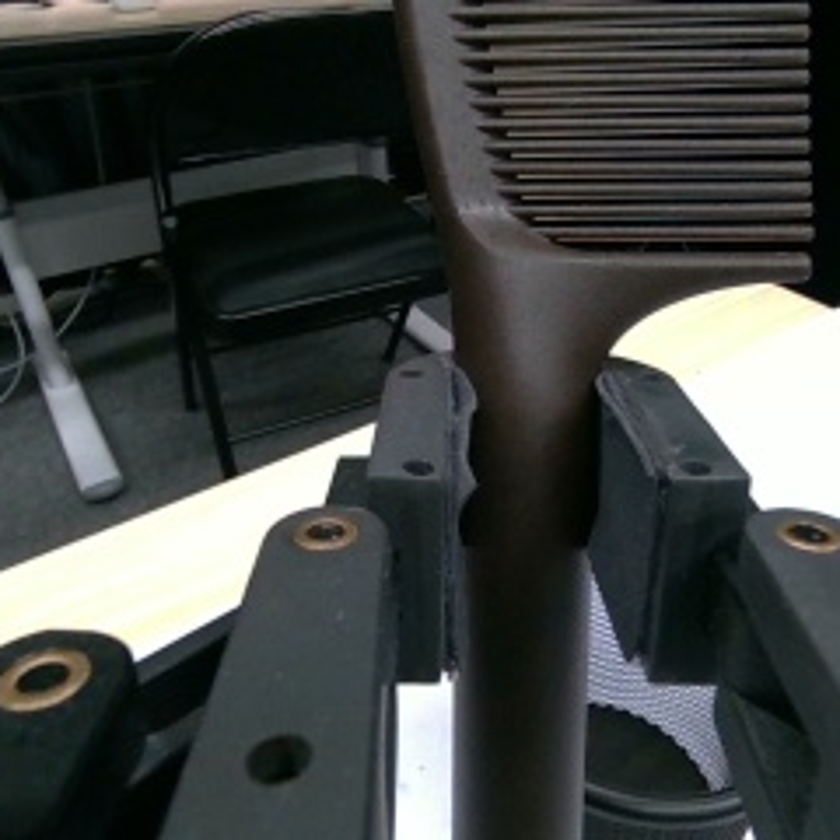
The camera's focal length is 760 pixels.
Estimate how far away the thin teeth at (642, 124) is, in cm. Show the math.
Real size: about 4.1 cm
Edges: (481, 124), (806, 124)
Size in pixels = 806 - 481 = 325 px
Distance = focal length * real size / size in pixels = 760 * 4.1 / 325 = 9.6 cm
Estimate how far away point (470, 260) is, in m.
0.10
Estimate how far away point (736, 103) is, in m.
0.09
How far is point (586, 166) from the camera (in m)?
0.10
